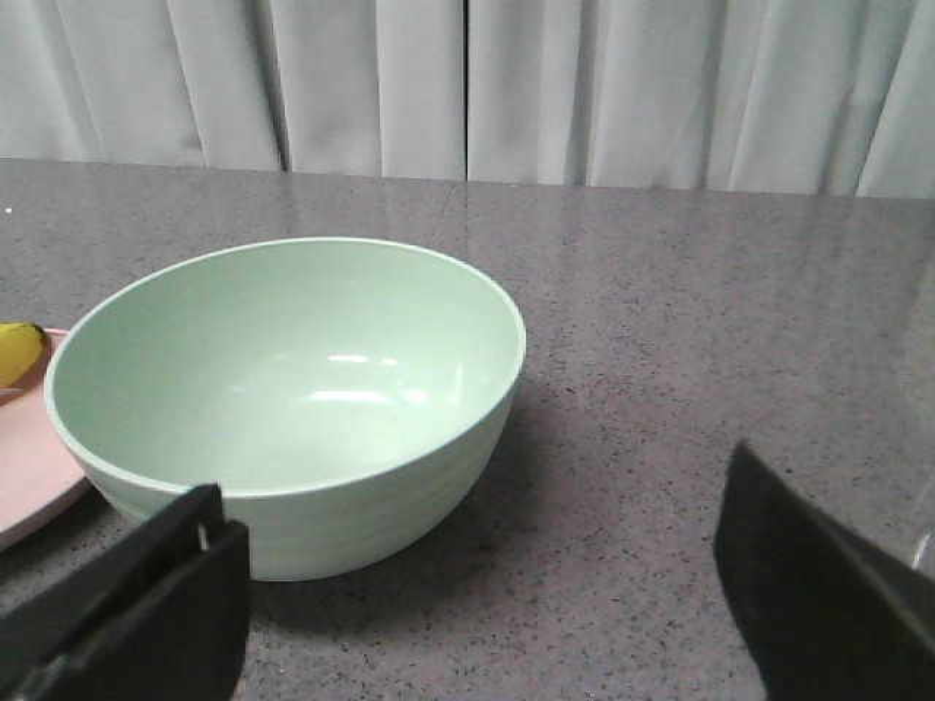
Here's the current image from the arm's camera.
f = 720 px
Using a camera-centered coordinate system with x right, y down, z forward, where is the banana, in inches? -10.3, 0.1, 17.2
